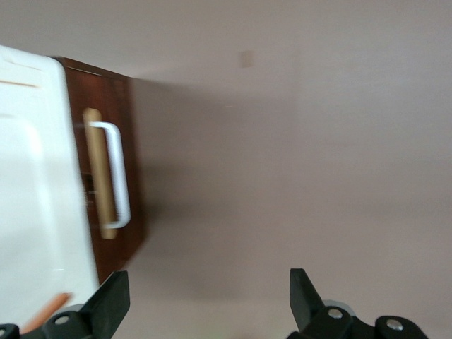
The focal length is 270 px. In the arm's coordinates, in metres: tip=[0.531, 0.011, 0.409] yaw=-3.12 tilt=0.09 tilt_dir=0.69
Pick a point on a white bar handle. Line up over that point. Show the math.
White bar handle: at (119, 173)
Spot straight below the gripper: (234, 155)
Error right in the picture ≈ -0.175 m
Error up in the picture ≈ -0.004 m
Picture right, in the arm's axes = (cos(yaw), sin(yaw)) = (cos(-3.12), sin(-3.12)) = (-1.000, -0.022)
Picture up, in the arm's axes = (-sin(yaw), cos(yaw)) = (0.022, -1.000)
Move = error right · picture right + error up · picture up = -0.175 · (-1.000, -0.022) + (-0.004) · (0.022, -1.000) = (0.175, 0.008) m
Target = tip + move = (0.531, 0.011) + (0.175, 0.008) = (0.706, 0.019) m
Length of the move = √(0.175² + 0.008²) = 0.175 m
Lined up already (within 0.02 m)? 0.175 ≥ 0.02, so no
